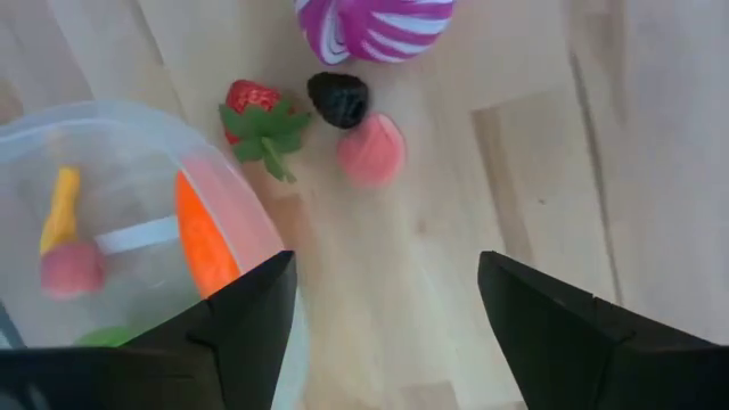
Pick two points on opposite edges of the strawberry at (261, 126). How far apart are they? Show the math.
Real size ~ 3.9 cm
Edge pixels: (219, 106), (301, 146)
Size in the image = sqrt((301 - 219)**2 + (146 - 106)**2) = 91 px
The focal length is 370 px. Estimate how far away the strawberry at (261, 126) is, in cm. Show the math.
Distance = focal length * real size / size in the image = 370 * 3.9 / 91 = 15.9 cm
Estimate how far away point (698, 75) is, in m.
0.145
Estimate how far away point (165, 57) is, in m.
0.179
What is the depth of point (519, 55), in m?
0.153
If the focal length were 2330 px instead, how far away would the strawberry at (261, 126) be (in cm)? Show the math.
Distance = focal length * real size / size in the image = 2330 * 3.9 / 91 = 99.9 cm
